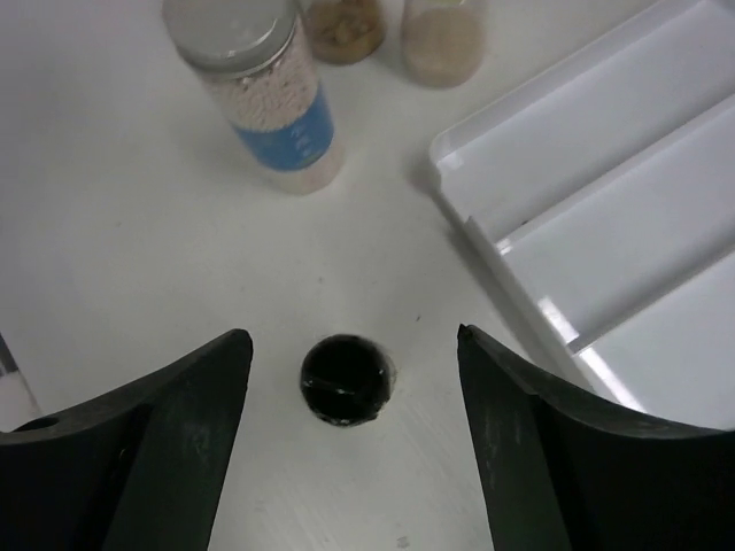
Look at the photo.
breadth of the dark-capped brown bottle at (348, 377): 41 mm.
the dark-capped brown bottle at (348, 377) to the white-capped blue-labelled bottle at (270, 98) dist: 139 mm.
